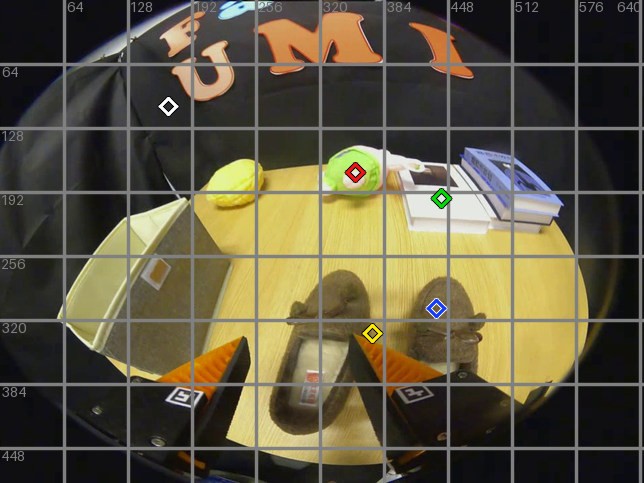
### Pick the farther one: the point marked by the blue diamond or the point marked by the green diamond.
the point marked by the green diamond

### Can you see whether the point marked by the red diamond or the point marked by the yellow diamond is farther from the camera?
the point marked by the red diamond

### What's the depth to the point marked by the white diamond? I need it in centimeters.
roughly 60.4cm

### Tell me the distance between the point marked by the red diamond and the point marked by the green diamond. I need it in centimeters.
roughly 18.2cm

